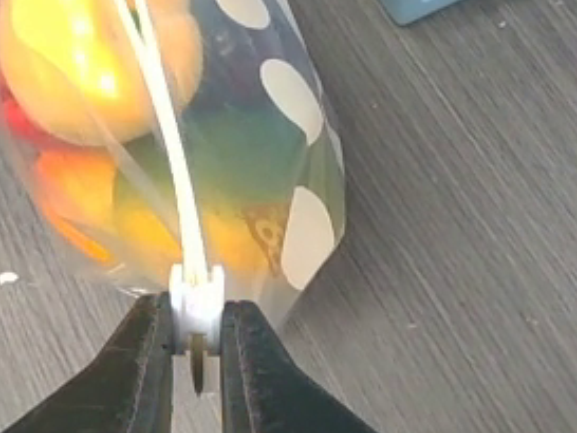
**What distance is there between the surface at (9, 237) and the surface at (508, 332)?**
Around 22.7 centimeters

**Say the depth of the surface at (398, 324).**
Around 35.5 centimeters

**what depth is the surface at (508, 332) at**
Around 35.0 centimeters

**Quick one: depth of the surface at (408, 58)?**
Around 39.2 centimeters

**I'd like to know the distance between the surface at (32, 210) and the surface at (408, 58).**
Around 19.1 centimeters

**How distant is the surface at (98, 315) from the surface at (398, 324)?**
Around 13.2 centimeters

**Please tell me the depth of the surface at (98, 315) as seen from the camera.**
Around 36.8 centimeters

